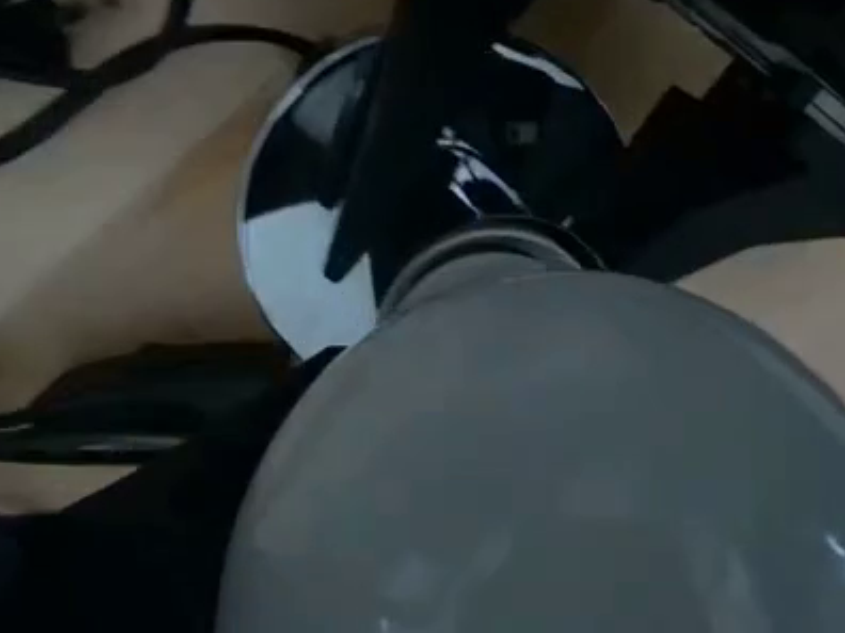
Are you pointing at the chrome socket located at (530, 143) closely enough that the miss is under 5 centimetres?
Yes
Along the approach direction, how far must the gripper still advance to reach the chrome socket located at (530, 143)? In cm, please. No need to be exact. Spell it out.
Five centimetres
